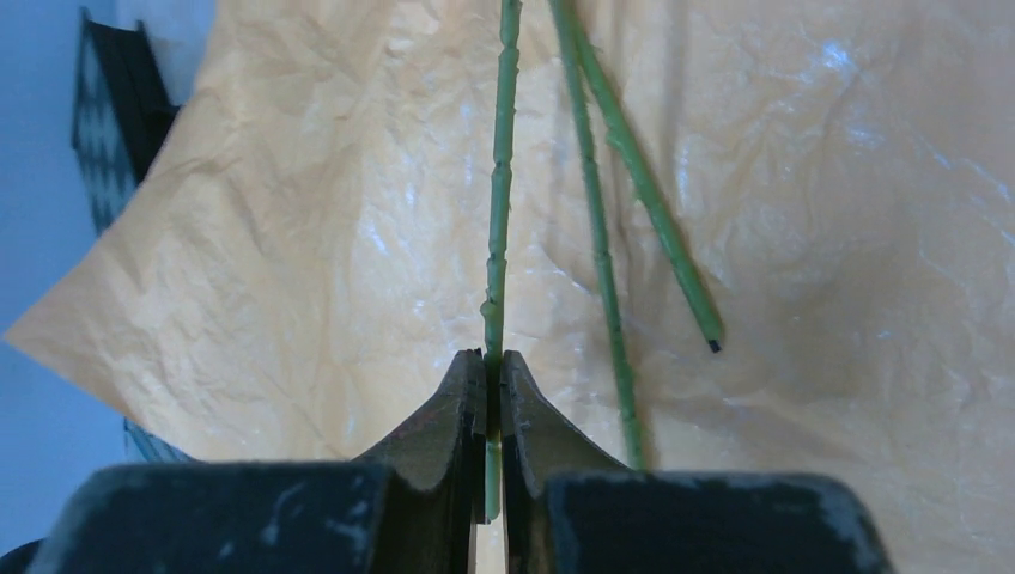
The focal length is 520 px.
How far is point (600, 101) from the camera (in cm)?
14.6
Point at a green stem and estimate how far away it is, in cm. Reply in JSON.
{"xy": [621, 140], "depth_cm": 14.3}
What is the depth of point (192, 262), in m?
0.302
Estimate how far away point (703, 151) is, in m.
0.131
